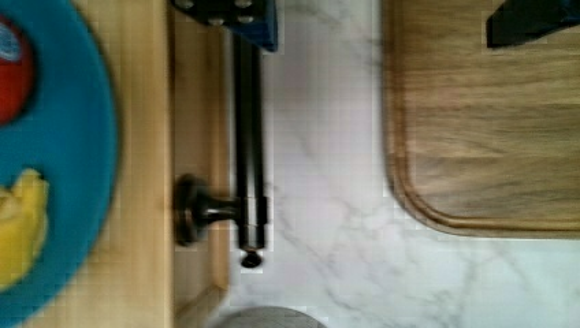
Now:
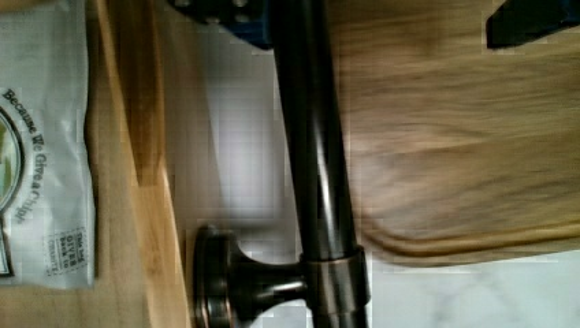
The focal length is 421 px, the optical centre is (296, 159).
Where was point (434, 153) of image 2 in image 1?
[467, 160]
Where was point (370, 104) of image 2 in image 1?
[426, 125]
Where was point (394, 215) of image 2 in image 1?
[437, 199]
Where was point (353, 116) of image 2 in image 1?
[414, 132]
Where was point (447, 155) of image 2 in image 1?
[477, 162]
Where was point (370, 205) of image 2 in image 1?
[421, 188]
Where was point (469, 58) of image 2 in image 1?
[495, 100]
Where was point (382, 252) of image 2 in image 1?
[427, 220]
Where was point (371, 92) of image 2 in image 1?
[427, 117]
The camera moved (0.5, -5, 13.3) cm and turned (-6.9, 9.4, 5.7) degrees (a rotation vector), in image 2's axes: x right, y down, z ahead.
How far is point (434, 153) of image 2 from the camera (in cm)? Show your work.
In image 1: (467, 160)
Lens distortion: small
Corrected for the turn = (467, 160) rotated by (6.9, -9.4, -5.7) degrees = (389, 97)
Disparity in y = 97 - 153 = -56 px
Pixels from centre = 97 - 159 = -62 px
Depth = (focal length · move down - pixels from centre · move ahead) / disparity = (421 · (-5) - (-62) · 13.3) / (-56) = (-2105 - (-824.6)) / (-56) = -1280.4 / (-56) = 22.9 cm
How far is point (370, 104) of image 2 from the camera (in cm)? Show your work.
In image 1: (426, 125)
Lens distortion: small
Corrected for the turn = (426, 125) rotated by (6.9, -9.4, -5.7) degrees = (349, 66)
Disparity in y = 66 - 104 = -38 px
Pixels from centre = 66 - 159 = -93 px
Depth = (focal length · move down - pixels from centre · move ahead) / disparity = (421 · (-5) - (-93) · 13.3) / (-38) = (-2105 - (-1236.9)) / (-38) = -868.1 / (-38) = 22.8 cm
